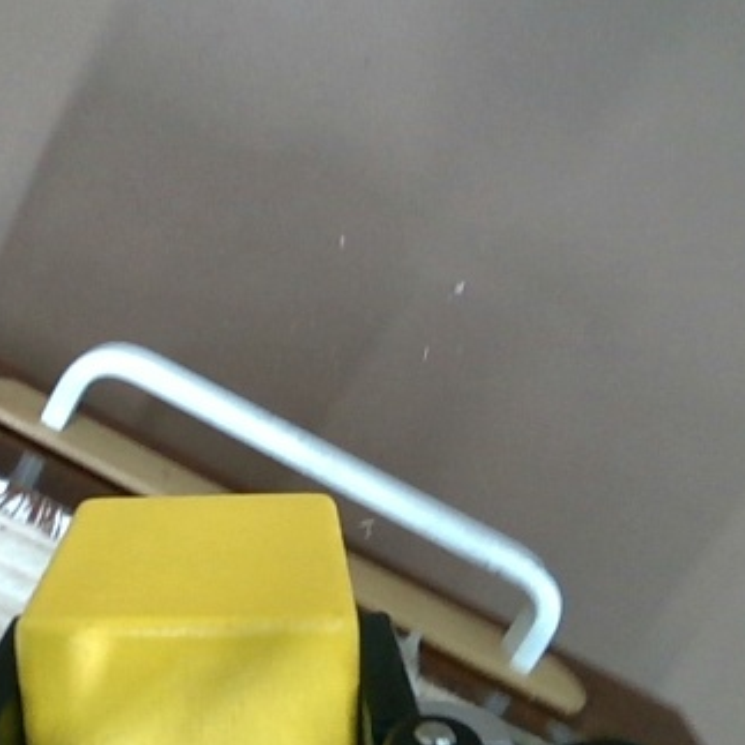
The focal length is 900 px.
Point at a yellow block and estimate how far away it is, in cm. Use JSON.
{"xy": [190, 667], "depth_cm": 12.7}
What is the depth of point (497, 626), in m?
0.293
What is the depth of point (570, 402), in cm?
40.3
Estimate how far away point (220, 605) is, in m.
0.131
